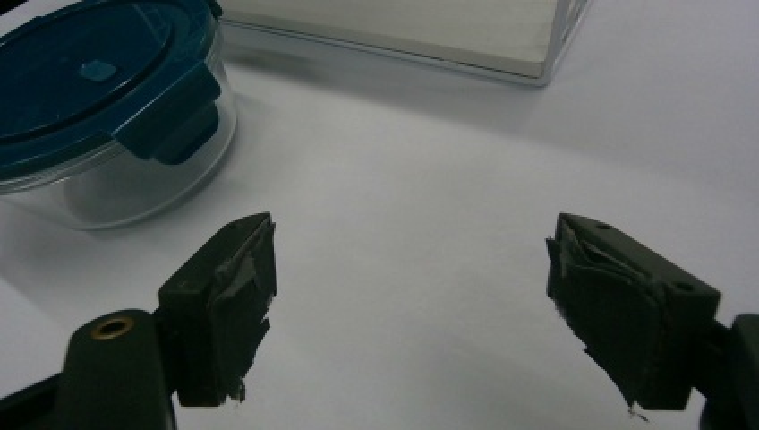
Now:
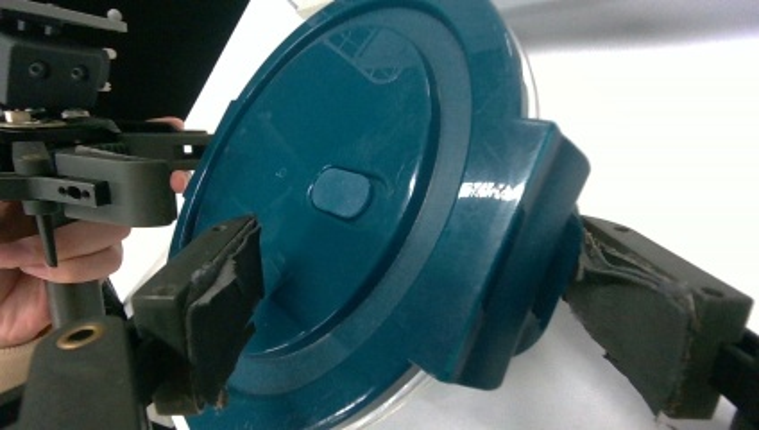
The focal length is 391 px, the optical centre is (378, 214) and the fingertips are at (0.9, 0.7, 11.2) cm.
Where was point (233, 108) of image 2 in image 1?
[37, 21]
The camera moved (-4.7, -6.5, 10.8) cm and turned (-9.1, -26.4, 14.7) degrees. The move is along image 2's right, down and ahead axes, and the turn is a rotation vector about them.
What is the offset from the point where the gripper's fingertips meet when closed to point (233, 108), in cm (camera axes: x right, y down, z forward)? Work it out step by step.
Match in image 1: (37, 21)
Lens distortion: small
With the camera's turn undone = (37, 21) rotated by (9.1, 26.4, -14.7) degrees = (228, 56)
Disparity in y = 56 - 108 = -52 px
Pixels from centre = 56 - 214 = -158 px
Depth = (focal length · move down - pixels from centre · move ahead) / disparity = (391 · (-6.5) - (-158) · 10.8) / (-52) = (-2541.5 - (-1706.4)) / (-52) = -835.1 / (-52) = 16.1 cm
Right of the camera = (x - centre x) · depth / focal length = (233 - 378) · 16.1 / 391 = -6.0 cm
Down from the camera = (y - centre y) · depth / focal length = (108 - 214) · 16.1 / 391 = -4.4 cm
From the fingertips = (right, down, depth) - fingertips = (-6.0, -4.4, 16.1) - (0.9, 0.7, 11.2) = (-6.9, -5.1, 4.9) cm
Between the fingers? no
